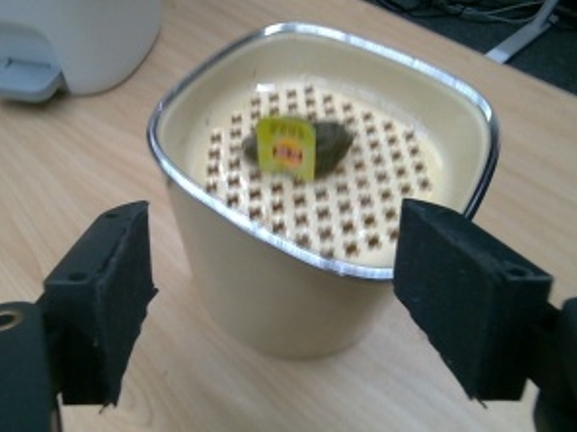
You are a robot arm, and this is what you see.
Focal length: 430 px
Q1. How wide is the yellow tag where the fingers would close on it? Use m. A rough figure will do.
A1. For the yellow tag, the width is 0.03 meters.

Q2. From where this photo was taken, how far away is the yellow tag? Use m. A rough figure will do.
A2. The z-distance from the camera to the yellow tag is 0.19 meters.

